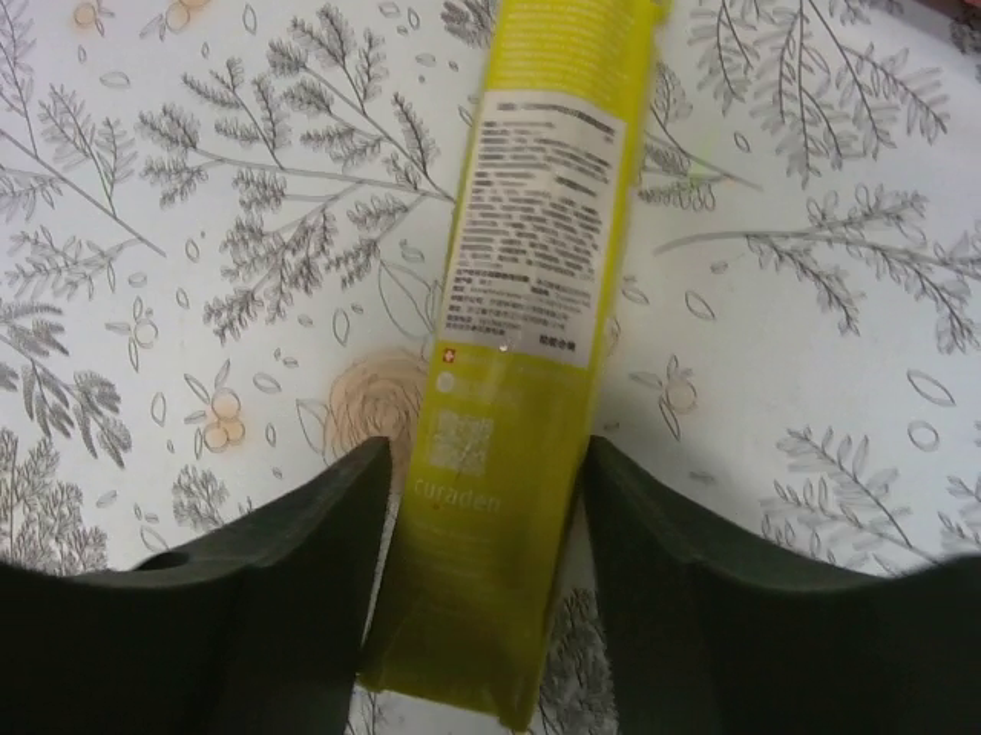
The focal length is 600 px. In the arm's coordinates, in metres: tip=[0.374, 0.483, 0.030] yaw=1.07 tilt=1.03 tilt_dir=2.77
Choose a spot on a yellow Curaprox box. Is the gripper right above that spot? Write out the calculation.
Yellow Curaprox box: at (457, 636)
Going straight down, the gripper lands at: (485, 451)
Error right in the image: about 0.002 m
Error up in the image: about -0.037 m
Image right, in the arm's axes = (cos(yaw), sin(yaw)) = (cos(1.07), sin(1.07)) = (0.480, 0.877)
Image up, in the arm's axes = (-sin(yaw), cos(yaw)) = (-0.877, 0.480)
Move = error right * image right + error up * image up = 0.002 * (0.480, 0.877) + (-0.037) * (-0.877, 0.480) = (0.033, -0.016) m
Target = tip + move = (0.374, 0.483) + (0.033, -0.016) = (0.407, 0.467) m
Length of the move = sqrt(0.033^2 + (-0.016)^2) = 0.037 m
Lined up (within 0.02 m)? 0.037 >= 0.02, so no
